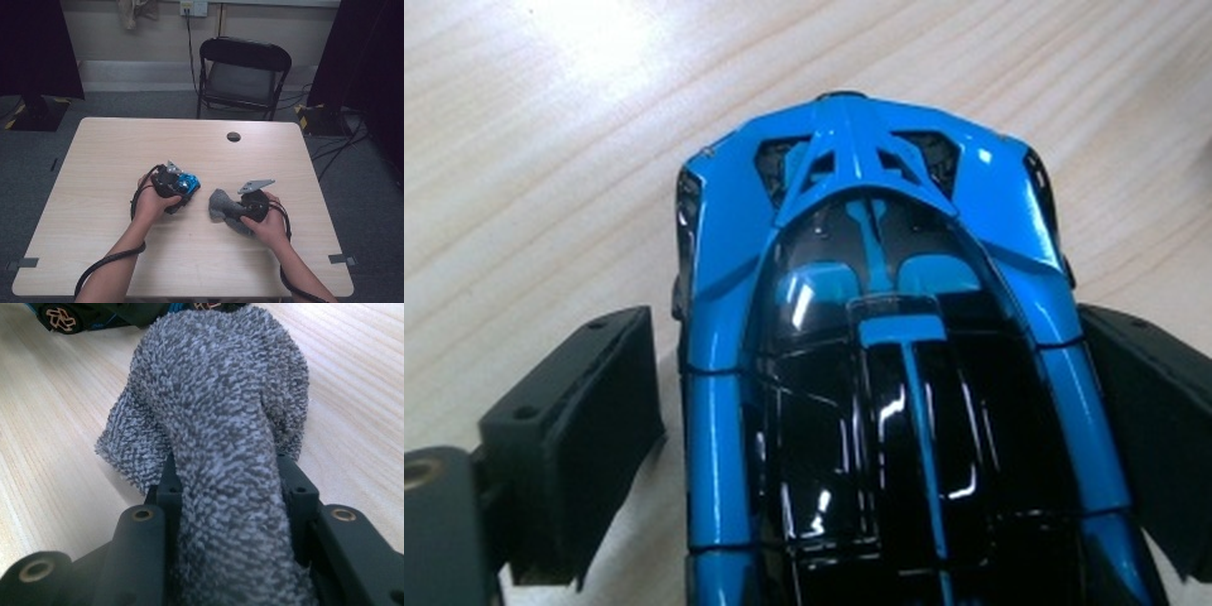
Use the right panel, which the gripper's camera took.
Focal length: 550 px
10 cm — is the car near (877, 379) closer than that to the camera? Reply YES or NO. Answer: YES
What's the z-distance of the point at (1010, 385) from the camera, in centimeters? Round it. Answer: 7 cm
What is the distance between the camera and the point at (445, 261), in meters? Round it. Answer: 0.12 m
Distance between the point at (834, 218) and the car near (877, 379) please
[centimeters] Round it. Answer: 4 cm
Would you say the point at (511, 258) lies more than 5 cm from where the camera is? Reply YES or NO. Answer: YES
